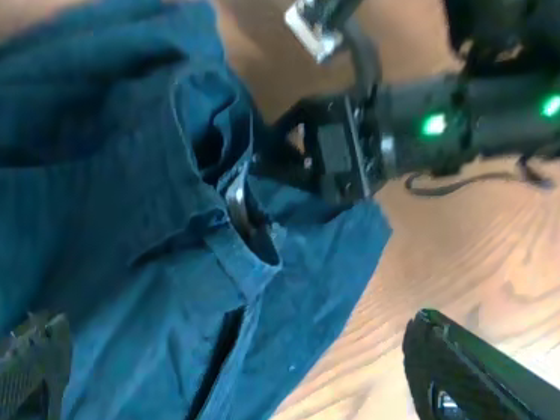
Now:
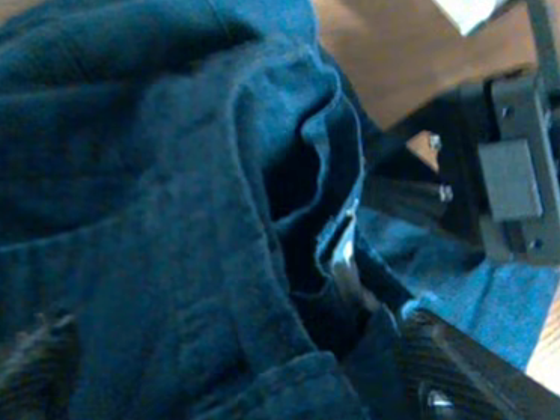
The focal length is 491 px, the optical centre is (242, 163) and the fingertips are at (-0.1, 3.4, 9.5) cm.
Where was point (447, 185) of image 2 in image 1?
[309, 159]
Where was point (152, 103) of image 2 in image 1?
[116, 95]
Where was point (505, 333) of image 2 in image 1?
[349, 266]
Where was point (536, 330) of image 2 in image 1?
[371, 266]
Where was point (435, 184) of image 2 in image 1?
[296, 158]
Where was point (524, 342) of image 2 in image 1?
[362, 272]
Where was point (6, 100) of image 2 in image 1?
[21, 88]
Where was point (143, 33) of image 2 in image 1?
[111, 52]
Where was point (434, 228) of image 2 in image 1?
[296, 187]
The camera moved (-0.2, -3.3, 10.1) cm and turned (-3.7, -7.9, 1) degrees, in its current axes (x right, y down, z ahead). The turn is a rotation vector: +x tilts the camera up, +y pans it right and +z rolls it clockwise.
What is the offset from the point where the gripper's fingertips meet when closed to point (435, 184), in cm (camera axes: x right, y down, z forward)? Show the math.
Match in image 1: (296, 158)
Lens distortion: small
With the camera's turn undone = (296, 158) rotated by (3.7, 7.9, -1) degrees = (366, 124)
Shift in x = 366 - 435 = -69 px
Pixels from centre = 366 - 242 = 124 px
Depth = (focal length * move right - pixels from centre * move ahead) / shift = (491 * (-0.2) - 124 * 10.1) / (-69) = (-98.2 - 1252.4) / (-69) = -1350.6 / (-69) = 19.6 cm
Right of the camera = (x - centre x) * depth / focal length = (435 - 242) * 19.6 / 491 = 7.7 cm
Down from the camera = (y - centre y) * depth / focal length = (184 - 163) * 19.6 / 491 = 0.8 cm
Offset = (right, down, depth) - fingertips = (7.7, 0.8, 19.6) - (-0.1, 3.4, 9.5) = (7.8, -2.6, 10.1) cm
Is that point where the fingertips would close? no
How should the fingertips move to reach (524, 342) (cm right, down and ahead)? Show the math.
Match in image 1: (362, 272)
Lens distortion: small
With the camera's turn undone = (362, 272) rotated by (3.7, 7.9, -1) degrees = (436, 240)
Shift in y = 240 - 342 = -102 px
Pixels from centre = 240 - 163 = 77 px
Depth = (focal length * move down - pixels from centre * move ahead) / shift = (491 * (-3.3) - 77 * 10.1) / (-102) = (-1620.3 - 777.7) / (-102) = -2398 / (-102) = 23.5 cm
Right of the camera ≈ 13.7 cm
Down from the camera ≈ 8.7 cm
Offset = (right, down, depth) - fingertips = (13.7, 8.7, 23.5) - (-0.1, 3.4, 9.5) = (13.8, 5.3, 14.0) cm
Is that point where the fingertips would close? no
